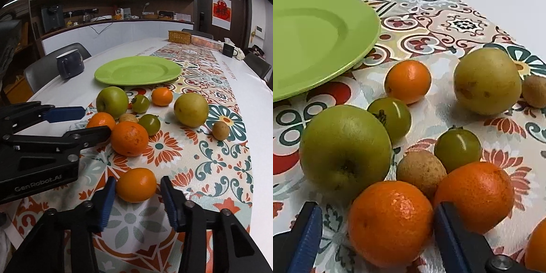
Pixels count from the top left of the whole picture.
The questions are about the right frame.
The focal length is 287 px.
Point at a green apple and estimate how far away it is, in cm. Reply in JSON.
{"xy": [345, 147], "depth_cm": 13.3}
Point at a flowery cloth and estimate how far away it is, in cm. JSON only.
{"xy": [544, 145], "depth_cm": 18.4}
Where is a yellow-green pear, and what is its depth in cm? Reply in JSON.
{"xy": [486, 80], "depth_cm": 17.3}
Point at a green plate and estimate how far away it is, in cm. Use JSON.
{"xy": [274, 49], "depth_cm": 26.3}
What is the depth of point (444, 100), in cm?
21.6
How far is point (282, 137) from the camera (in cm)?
19.3
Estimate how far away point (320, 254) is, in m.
0.139
